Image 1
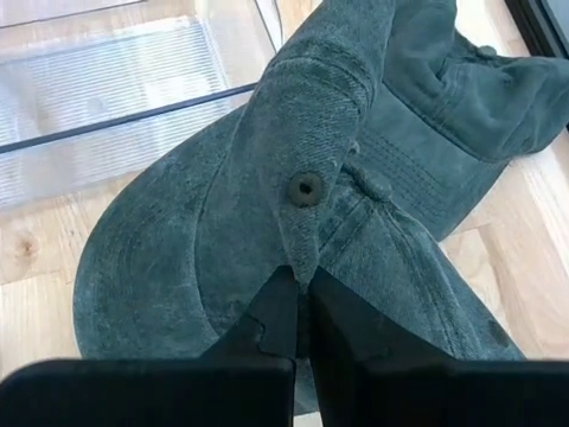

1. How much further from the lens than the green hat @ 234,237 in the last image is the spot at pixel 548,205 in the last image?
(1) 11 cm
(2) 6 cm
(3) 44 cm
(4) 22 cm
(4) 22 cm
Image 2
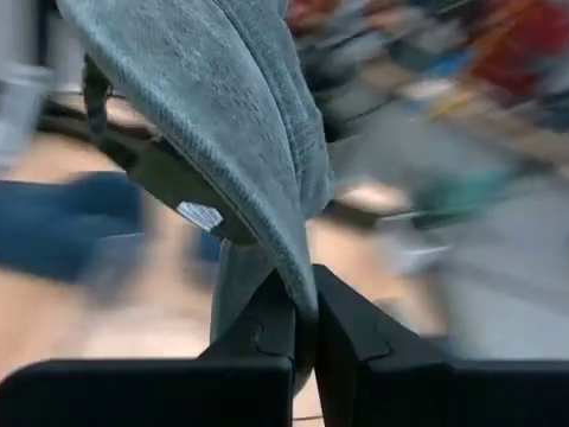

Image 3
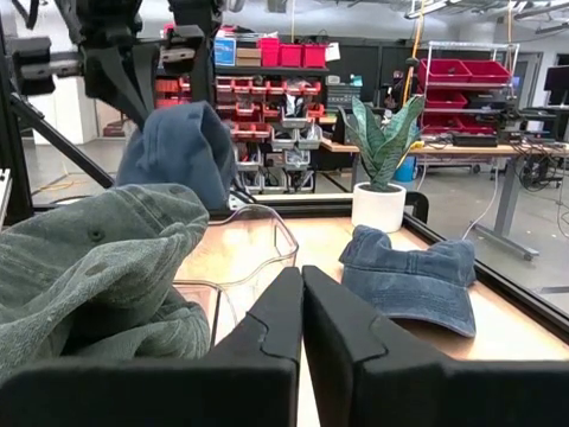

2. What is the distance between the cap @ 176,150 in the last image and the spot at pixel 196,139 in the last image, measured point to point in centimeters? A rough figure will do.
2 cm
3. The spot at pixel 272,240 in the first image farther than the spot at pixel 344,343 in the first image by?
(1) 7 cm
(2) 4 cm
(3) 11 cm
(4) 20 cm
(2) 4 cm
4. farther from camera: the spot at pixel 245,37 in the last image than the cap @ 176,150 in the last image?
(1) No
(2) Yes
(2) Yes
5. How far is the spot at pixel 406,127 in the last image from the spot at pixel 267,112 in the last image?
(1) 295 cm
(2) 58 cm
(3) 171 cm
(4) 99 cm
(3) 171 cm
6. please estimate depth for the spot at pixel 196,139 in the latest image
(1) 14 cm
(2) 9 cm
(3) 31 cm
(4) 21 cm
(3) 31 cm
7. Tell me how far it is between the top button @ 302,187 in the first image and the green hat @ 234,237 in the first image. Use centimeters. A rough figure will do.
3 cm
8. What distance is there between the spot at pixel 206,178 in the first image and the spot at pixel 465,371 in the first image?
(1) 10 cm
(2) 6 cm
(1) 10 cm
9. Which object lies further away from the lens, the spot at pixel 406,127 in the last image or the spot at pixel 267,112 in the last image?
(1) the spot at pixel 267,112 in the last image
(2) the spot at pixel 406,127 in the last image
(1) the spot at pixel 267,112 in the last image
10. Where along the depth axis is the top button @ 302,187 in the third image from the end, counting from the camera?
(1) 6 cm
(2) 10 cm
(2) 10 cm
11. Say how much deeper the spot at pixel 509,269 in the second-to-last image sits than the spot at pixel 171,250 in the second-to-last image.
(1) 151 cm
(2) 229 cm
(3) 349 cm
(2) 229 cm
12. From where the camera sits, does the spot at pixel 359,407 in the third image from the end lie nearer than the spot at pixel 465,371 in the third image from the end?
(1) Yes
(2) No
(2) No
